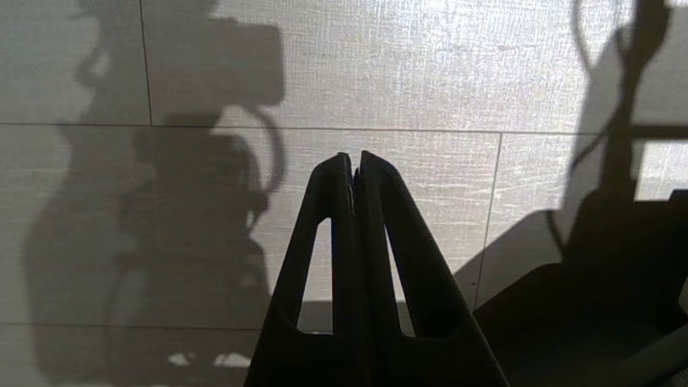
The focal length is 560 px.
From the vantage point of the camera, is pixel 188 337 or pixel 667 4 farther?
pixel 188 337

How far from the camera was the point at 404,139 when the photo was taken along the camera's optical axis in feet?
1.494

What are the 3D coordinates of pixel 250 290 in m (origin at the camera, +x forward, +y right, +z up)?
(0.499, -0.085, -0.088)

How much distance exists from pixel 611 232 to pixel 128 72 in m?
0.425

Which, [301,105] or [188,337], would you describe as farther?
[188,337]

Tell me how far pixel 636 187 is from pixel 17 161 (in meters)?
0.519

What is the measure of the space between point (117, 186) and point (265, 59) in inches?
6.57

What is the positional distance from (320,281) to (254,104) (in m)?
0.166

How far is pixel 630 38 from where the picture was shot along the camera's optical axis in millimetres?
432

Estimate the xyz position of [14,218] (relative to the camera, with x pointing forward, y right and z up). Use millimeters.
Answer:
(466, -289, -22)

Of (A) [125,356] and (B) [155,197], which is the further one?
(A) [125,356]

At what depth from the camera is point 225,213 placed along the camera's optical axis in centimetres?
47.1

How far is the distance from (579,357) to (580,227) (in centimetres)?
10.9

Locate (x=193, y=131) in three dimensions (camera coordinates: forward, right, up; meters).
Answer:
(0.444, -0.122, 0.051)

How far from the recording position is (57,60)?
0.417 metres

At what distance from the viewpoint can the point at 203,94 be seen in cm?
43.3

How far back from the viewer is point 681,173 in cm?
47.7

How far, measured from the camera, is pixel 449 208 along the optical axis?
0.480 metres

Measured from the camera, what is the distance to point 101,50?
416mm

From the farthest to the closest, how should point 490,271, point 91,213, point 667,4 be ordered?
point 490,271 > point 91,213 > point 667,4

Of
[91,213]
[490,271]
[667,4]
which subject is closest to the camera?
[667,4]

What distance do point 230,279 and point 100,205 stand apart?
0.426 feet

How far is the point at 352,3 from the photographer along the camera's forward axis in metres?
0.413
